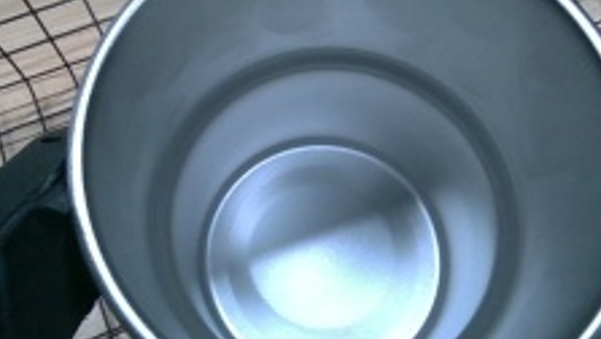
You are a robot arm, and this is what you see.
the spot at (28,20) distance to camera (m)	0.18
the spot at (41,49) z-depth (m)	0.18
the spot at (98,324) z-depth (m)	0.15
the spot at (30,17) camera depth (m)	0.18
